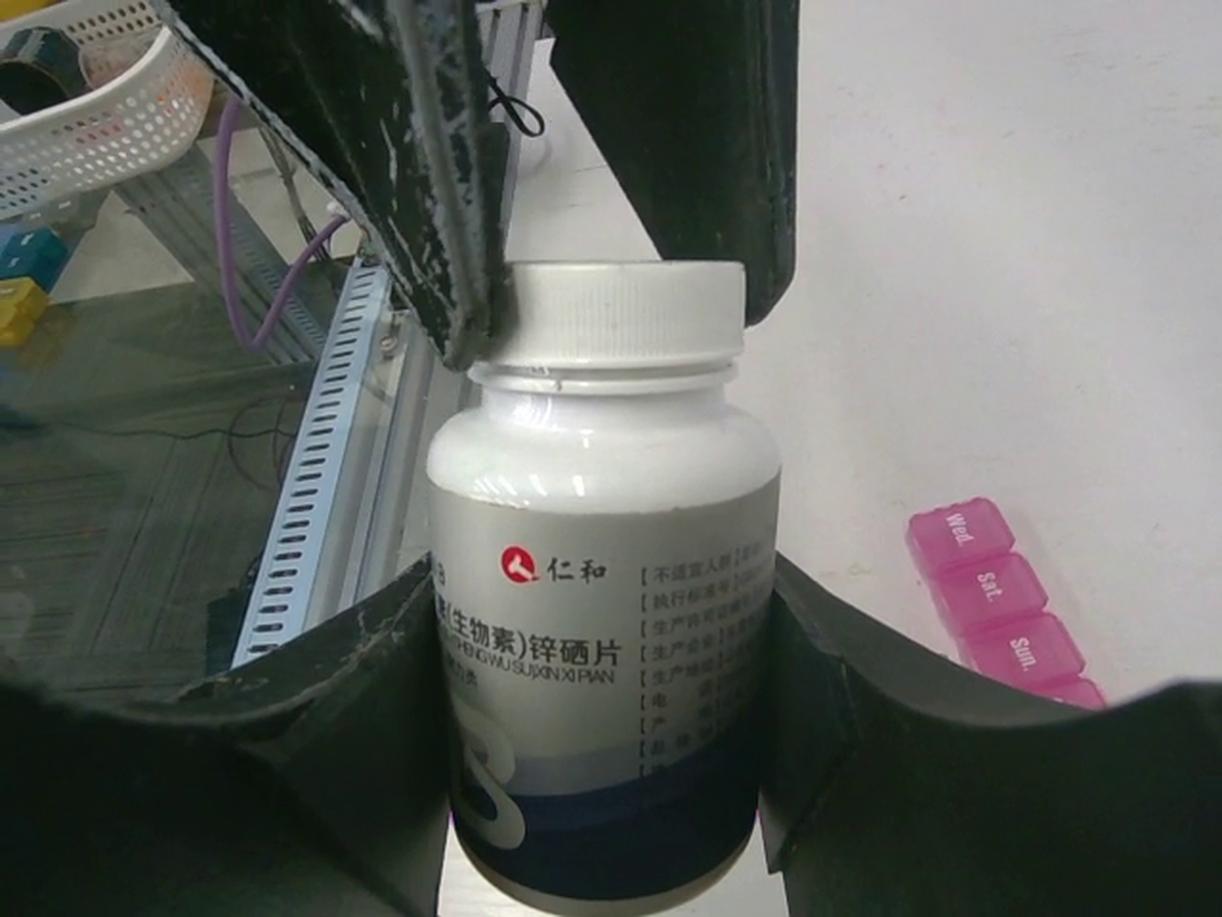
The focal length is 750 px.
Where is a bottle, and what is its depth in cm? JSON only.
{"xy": [604, 491], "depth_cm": 8.7}
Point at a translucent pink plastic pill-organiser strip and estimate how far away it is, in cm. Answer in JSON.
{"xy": [990, 600], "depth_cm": 31.3}
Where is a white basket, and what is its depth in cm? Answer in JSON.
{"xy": [134, 125], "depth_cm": 64.8}
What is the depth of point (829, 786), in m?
0.083
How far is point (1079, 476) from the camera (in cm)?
35.7
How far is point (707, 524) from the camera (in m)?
0.091
